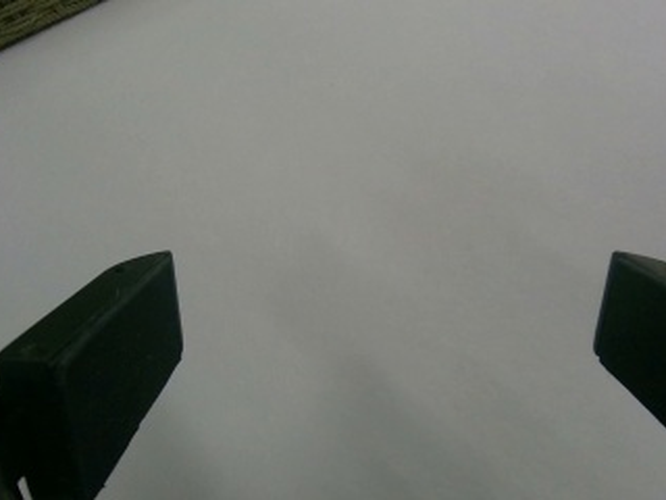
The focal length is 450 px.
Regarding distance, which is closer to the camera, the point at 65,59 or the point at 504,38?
the point at 504,38

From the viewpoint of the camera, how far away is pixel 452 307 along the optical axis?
19.4 cm

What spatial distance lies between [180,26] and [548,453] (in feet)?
1.125

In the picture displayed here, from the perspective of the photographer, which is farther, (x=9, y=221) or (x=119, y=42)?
(x=119, y=42)

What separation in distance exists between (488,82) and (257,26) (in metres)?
0.165

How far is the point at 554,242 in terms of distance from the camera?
20.5 cm

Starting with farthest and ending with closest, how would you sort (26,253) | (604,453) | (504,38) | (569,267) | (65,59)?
(65,59), (504,38), (26,253), (569,267), (604,453)

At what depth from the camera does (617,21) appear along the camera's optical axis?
27.7 centimetres

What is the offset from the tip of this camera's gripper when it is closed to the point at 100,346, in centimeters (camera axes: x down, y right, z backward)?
(0.8, -4.6, 4.5)

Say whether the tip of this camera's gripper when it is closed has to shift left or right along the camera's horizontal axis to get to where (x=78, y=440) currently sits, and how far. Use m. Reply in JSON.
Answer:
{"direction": "left", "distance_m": 0.046}

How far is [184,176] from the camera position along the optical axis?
0.251 meters

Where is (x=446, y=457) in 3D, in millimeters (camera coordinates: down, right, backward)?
(76, 42, -165)

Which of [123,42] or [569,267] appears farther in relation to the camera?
[123,42]

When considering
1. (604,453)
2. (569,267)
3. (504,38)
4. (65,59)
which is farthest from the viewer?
(65,59)

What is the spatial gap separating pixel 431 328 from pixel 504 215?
0.225 ft

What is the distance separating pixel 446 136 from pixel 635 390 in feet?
0.603

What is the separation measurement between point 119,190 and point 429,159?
0.170m

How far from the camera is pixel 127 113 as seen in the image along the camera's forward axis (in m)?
0.284

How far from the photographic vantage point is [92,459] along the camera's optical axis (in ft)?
0.213

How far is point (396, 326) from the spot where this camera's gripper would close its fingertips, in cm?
8.6

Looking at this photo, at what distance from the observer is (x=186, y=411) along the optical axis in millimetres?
185

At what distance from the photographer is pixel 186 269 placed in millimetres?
220

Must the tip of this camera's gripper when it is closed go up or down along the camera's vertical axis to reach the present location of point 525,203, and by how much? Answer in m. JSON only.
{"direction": "up", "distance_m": 0.029}

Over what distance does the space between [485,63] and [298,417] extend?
22.8 centimetres

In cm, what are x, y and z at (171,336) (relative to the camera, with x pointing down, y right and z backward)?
(1.7, -3.1, -8.8)

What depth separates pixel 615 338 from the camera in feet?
0.290

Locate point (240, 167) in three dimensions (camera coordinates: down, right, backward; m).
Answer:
(-0.045, -0.051, -0.250)
